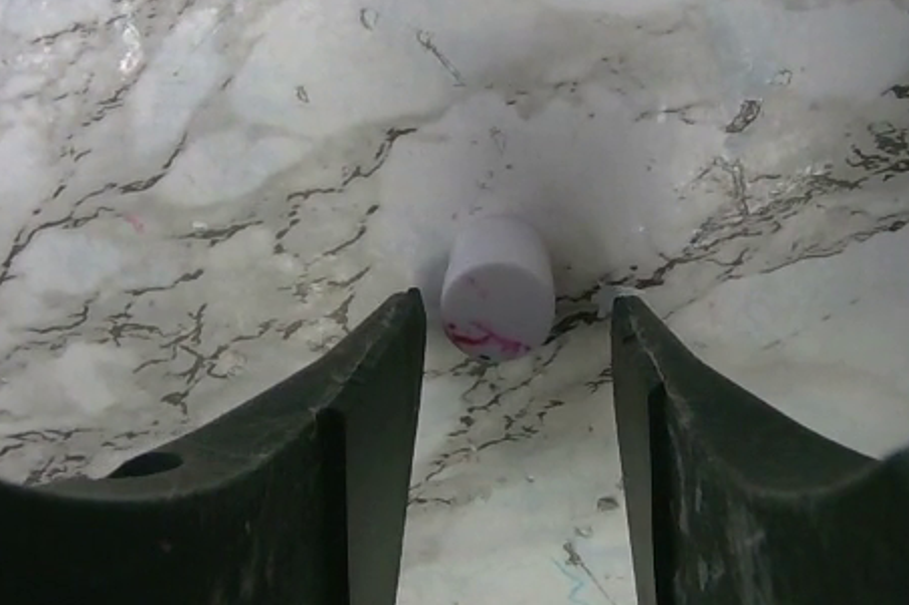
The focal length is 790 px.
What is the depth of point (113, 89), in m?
0.142
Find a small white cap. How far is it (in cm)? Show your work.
Pixel: (497, 288)
Edges: (497, 218), (497, 358)
Size in the image = 358 − 218 = 140 px
Real size ≈ 2.6 cm
Depth = focal length × real size ÷ size in the image = 790 × 2.6 ÷ 140 = 14.7 cm
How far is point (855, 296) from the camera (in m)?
0.157
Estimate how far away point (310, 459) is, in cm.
8.0
